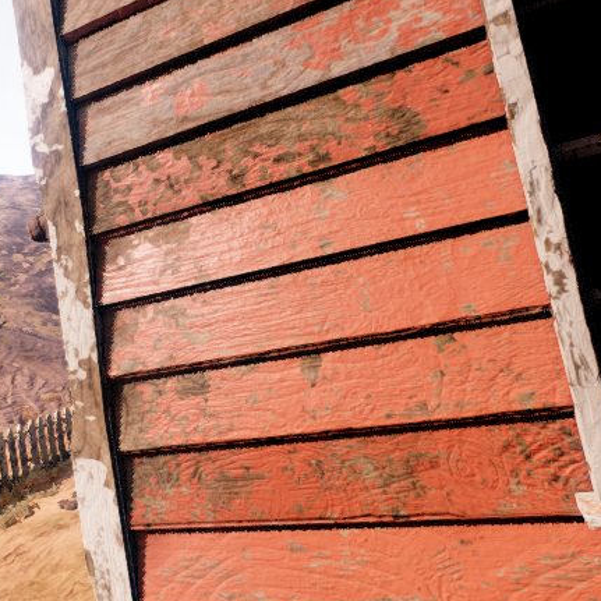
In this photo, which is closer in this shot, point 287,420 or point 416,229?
point 416,229

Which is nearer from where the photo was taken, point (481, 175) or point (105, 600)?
point (481, 175)

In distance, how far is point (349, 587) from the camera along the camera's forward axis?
111cm

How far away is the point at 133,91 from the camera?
1299mm

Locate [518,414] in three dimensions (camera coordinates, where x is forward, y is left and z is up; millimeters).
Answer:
(979, -472, -245)

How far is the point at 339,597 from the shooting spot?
1.12 m

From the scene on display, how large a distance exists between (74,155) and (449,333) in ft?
3.90

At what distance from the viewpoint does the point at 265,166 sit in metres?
1.15

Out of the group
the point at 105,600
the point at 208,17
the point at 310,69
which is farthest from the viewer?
the point at 105,600

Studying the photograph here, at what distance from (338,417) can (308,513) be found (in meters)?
0.25

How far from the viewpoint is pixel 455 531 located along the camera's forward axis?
1040 mm

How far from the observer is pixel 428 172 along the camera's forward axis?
103cm

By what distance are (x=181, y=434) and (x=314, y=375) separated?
0.42 meters

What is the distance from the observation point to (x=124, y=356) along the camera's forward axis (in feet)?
4.30

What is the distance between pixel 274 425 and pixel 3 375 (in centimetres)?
1415

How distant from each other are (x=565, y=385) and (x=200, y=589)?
106 cm

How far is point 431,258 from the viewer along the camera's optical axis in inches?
40.8

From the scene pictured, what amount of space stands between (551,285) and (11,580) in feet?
18.8

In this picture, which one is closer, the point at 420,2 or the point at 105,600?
the point at 420,2

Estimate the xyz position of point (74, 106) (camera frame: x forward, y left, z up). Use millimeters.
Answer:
(1364, 703, 606)

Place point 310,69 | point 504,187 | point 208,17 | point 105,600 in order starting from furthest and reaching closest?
point 105,600 → point 208,17 → point 310,69 → point 504,187

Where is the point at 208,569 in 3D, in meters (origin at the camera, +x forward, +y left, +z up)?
(1.24, 0.25, -0.72)

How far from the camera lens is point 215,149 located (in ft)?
3.97
